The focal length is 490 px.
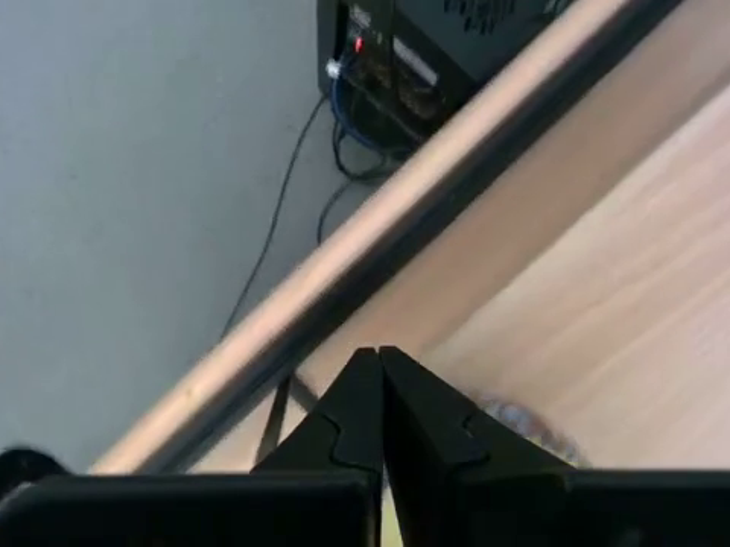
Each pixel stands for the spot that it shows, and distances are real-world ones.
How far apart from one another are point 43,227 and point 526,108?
3.623ft

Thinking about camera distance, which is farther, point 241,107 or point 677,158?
point 241,107

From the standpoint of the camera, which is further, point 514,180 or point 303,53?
point 303,53

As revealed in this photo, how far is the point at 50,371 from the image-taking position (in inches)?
41.67

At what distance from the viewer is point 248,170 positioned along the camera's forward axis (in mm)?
1067

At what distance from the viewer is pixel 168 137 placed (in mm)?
1048

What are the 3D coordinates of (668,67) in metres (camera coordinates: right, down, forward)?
(0.167, -0.114, 0.285)

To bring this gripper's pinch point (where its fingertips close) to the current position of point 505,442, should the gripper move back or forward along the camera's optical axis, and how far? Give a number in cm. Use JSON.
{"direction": "back", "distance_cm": 4.5}

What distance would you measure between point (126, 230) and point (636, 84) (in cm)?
102.5

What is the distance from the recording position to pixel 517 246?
284mm

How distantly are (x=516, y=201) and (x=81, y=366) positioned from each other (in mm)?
1097

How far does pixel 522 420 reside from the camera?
137mm

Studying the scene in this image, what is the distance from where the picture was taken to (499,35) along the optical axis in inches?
22.17

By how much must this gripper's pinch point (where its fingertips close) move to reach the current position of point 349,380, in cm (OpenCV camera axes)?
(-0.4, -0.1, -2.3)

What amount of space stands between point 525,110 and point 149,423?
279 mm

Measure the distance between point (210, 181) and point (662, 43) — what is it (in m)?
0.929

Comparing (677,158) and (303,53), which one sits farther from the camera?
(303,53)

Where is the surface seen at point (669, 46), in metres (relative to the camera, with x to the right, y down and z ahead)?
(0.168, -0.126, 0.285)

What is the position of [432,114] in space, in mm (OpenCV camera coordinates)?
(94, -224, 704)

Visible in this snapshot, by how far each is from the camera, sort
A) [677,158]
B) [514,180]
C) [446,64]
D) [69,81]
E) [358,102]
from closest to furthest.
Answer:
[677,158] → [514,180] → [446,64] → [358,102] → [69,81]

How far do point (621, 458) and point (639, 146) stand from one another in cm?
20.8

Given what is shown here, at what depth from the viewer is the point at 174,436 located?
0.271 meters

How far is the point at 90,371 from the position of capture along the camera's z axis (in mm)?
1066

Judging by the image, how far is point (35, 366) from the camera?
105.5cm

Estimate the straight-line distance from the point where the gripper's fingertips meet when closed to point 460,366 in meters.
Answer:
0.034

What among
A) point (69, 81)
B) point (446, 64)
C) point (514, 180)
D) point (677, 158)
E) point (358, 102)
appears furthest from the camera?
point (69, 81)

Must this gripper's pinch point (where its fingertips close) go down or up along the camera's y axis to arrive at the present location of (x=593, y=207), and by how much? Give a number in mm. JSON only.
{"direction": "up", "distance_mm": 38}
